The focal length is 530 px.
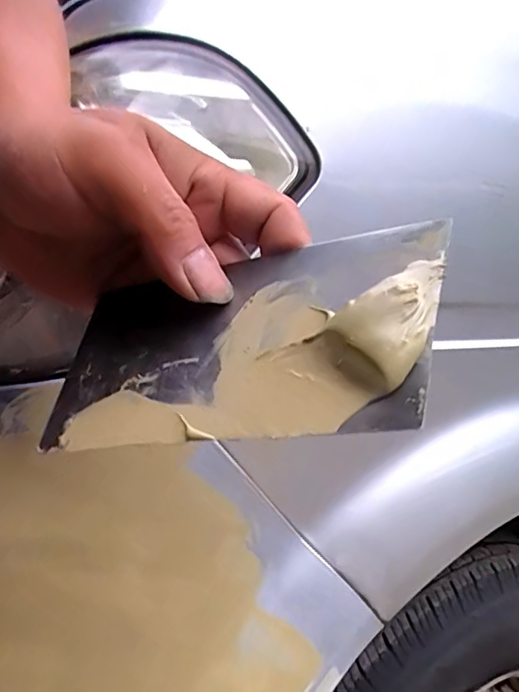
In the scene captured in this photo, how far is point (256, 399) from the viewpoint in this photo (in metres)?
0.159

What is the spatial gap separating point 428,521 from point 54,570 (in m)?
0.309

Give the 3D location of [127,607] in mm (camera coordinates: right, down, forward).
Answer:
(-84, 166, 338)

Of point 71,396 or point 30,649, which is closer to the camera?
point 71,396

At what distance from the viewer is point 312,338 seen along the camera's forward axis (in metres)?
0.161

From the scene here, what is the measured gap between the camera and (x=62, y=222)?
0.605ft

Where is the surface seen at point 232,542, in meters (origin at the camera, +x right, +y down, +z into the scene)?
(-0.019, 0.136, 0.369)

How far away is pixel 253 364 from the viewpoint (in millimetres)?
167

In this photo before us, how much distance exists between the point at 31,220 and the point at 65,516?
0.660ft

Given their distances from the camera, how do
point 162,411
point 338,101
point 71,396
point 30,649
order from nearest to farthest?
1. point 162,411
2. point 71,396
3. point 30,649
4. point 338,101

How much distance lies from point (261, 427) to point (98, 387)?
2.80 inches

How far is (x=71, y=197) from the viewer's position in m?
0.175

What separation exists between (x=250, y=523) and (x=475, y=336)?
0.253m

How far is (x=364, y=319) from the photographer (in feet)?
0.491

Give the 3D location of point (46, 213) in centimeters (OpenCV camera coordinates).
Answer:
(-7.4, -4.6, 18.6)

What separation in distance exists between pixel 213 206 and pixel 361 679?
1.500ft

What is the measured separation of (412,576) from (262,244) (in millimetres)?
338

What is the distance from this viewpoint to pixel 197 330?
18.5 cm

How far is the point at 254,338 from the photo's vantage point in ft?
0.568

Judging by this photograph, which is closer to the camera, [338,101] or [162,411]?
[162,411]

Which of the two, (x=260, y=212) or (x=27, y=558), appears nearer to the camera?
(x=260, y=212)

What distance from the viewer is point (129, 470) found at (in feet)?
1.069

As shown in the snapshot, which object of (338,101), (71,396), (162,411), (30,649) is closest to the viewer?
(162,411)
